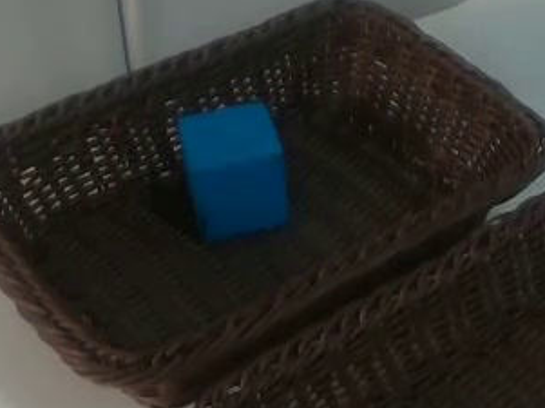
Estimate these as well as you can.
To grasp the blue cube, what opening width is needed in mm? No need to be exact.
I'd estimate 51 mm.

